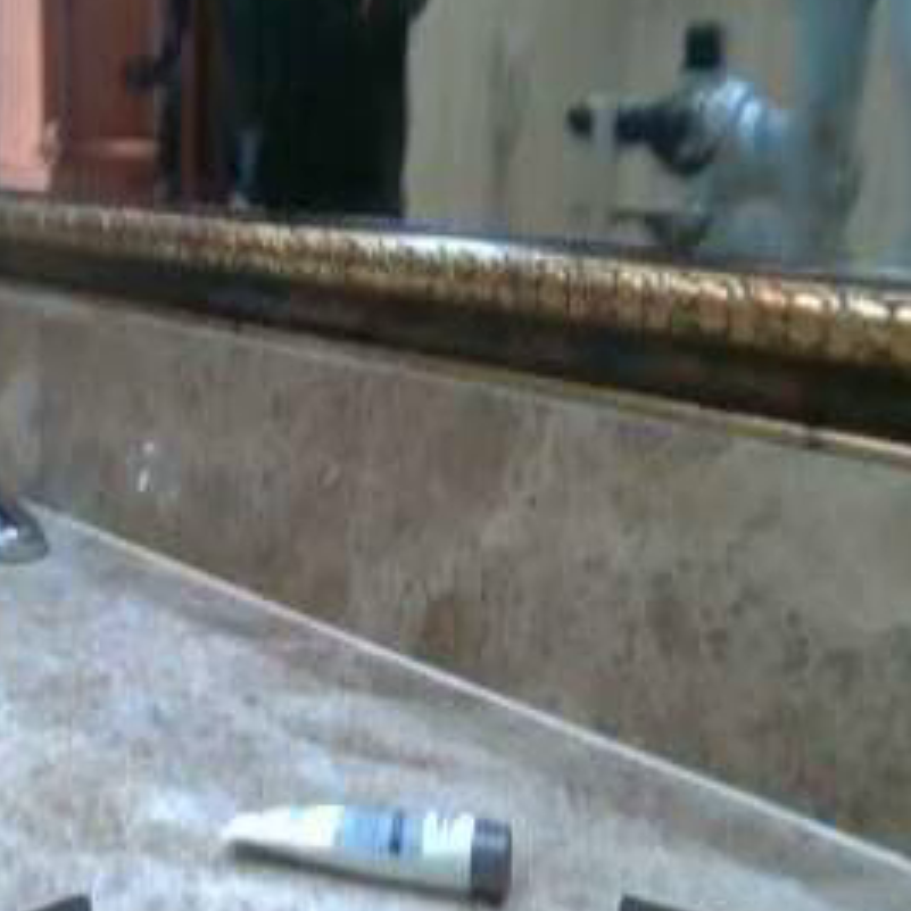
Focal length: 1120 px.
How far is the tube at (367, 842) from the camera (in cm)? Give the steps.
Physical size ≈ 11.6 cm
Edge pixels: (230, 823), (511, 863)
Size in pixels = √((511 - 230)² + (863 - 823)²) = 284 px
Distance from the camera = focal length × physical size / size in pixels = 1120 × 11.6 / 284 = 45.7 cm
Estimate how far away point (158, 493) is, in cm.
76.2
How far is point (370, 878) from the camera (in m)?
0.44
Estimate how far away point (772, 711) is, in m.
0.49
